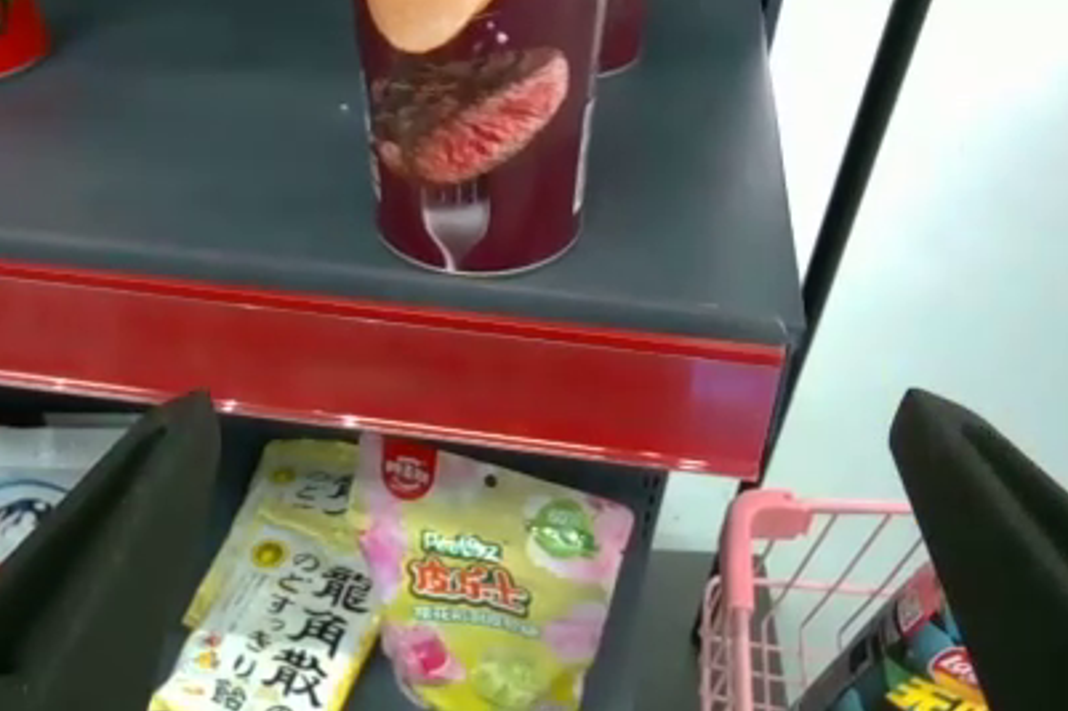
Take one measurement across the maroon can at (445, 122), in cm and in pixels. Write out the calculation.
Actual size ~ 5.8 cm
Edge pixels: (368, 122), (589, 122)
Apparent size = 589 - 368 = 221 px
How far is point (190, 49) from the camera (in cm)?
38.0
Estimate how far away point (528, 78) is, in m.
0.208
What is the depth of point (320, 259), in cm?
25.7
